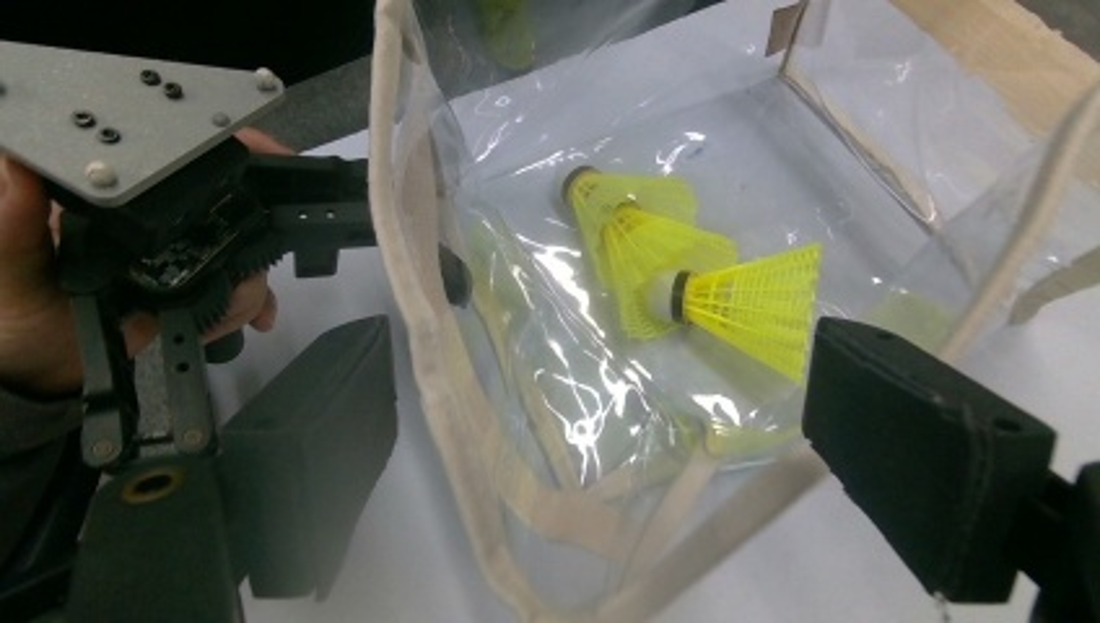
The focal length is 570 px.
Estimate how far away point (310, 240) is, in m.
0.22
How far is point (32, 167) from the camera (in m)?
0.14
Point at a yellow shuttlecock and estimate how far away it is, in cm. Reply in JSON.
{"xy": [745, 302], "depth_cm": 26.2}
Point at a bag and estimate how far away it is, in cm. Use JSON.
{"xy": [823, 138], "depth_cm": 34.1}
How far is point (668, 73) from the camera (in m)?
0.38
